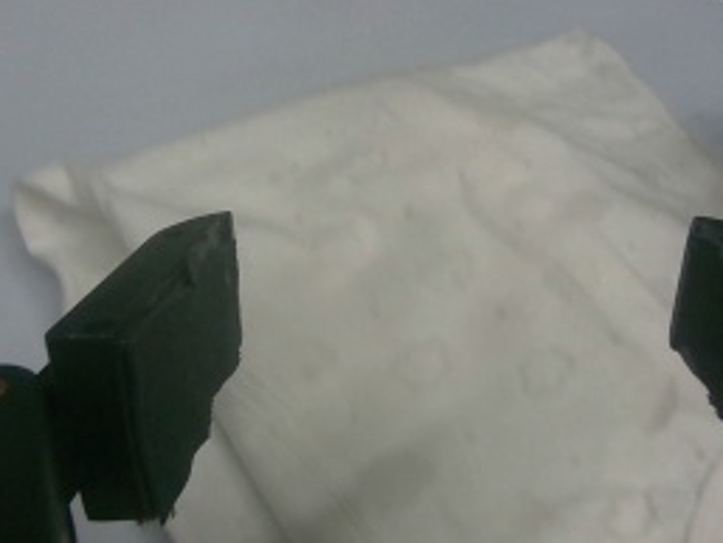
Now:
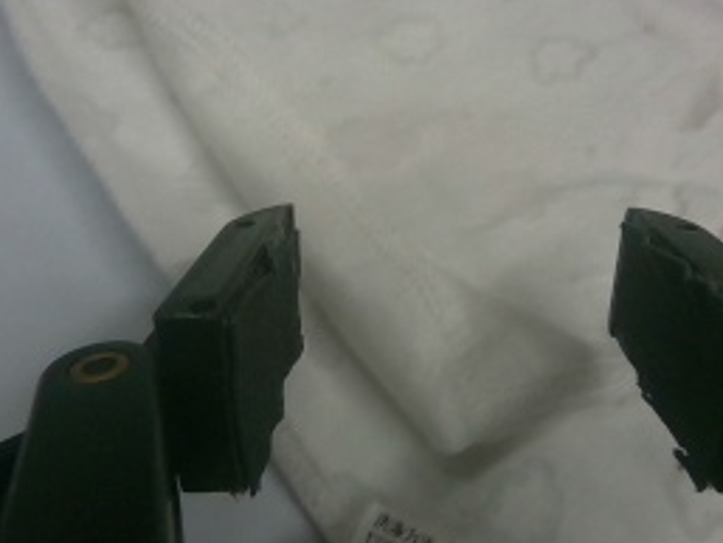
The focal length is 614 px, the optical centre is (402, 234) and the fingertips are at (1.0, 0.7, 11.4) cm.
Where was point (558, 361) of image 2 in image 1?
out of view
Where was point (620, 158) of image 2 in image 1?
[600, 467]
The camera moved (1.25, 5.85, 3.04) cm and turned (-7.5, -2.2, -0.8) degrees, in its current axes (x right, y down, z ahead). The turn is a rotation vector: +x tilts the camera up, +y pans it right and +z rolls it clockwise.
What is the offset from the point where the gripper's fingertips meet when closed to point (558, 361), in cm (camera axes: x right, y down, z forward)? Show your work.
Match in image 1: out of view, so can't triangulate
Depth by eye ~ 9.5 cm
Right of the camera = (x - centre x) * depth / focal length = (558 - 402) * 9.5 / 614 = 2.4 cm
Down from the camera = (y - centre y) * depth / focal length = (361 - 234) * 9.5 / 614 = 2.0 cm
Offset = (right, down, depth) - fingertips = (2.4, 2.0, 9.5) - (1.0, 0.7, 11.4) = (1.4, 1.3, -1.9) cm
Between the fingers? yes
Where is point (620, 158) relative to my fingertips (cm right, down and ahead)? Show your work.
Match in image 1: (600, 467)
Lens distortion: small
Corrected for the turn = (600, 467) rotated by (7.5, 2.2, 0.8) degrees = (615, 384)
Shift in y = 384 - 158 = 226 px
Pixels from centre = 384 - 234 = 150 px
Depth = (focal length * move down - pixels from centre * move ahead) / shift = (614 * 5.85 - 150 * 3.04) / 226 = (3591.9 - 456) / 226 = 3135.9 / 226 = 13.9 cm
Right of the camera = (x - centre x) * depth / focal length = (620 - 402) * 13.9 / 614 = 4.9 cm
Down from the camera = (y - centre y) * depth / focal length = (158 - 234) * 13.9 / 614 = -1.7 cm
Offset = (right, down, depth) - fingertips = (4.9, -1.7, 13.9) - (1.0, 0.7, 11.4) = (3.9, -2.4, 2.5) cm
Between the fingers? no
